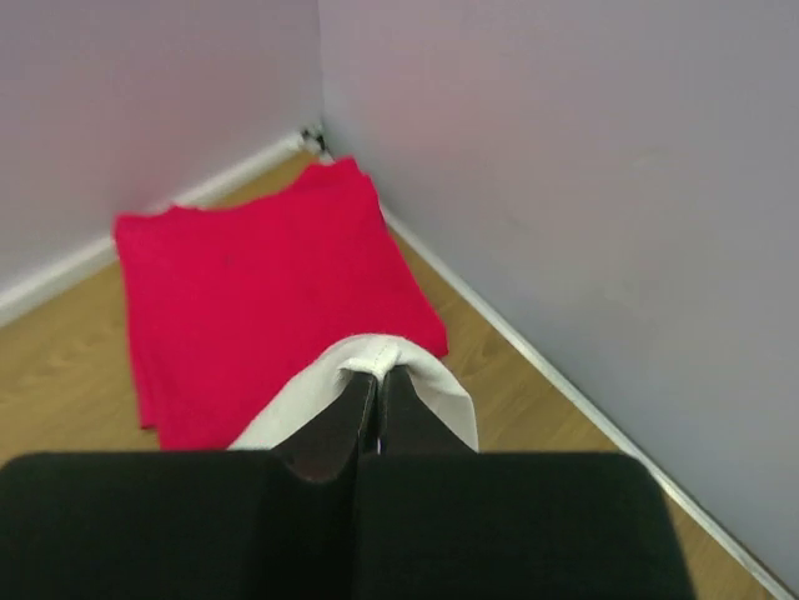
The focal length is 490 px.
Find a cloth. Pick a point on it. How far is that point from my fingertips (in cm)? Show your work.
Where the fingertips would meet: pixel (382, 367), depth ~ 14.9 cm
Cloth: pixel (242, 293), depth ~ 42.0 cm
Ahead = object depth - fingertip depth = 42.0 - 14.9 = 27.1 cm
Right of the fingertips ~ -13.1 cm
Down from the fingertips ~ -2.8 cm
Total distance = sqrt(ahead**2 + right**2 + down**2) = sqrt(27.1**2 + (-13.1)**2 + (-2.8)**2) = 30.2 cm
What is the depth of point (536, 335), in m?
0.486
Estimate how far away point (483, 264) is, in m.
0.489
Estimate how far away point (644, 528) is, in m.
0.031
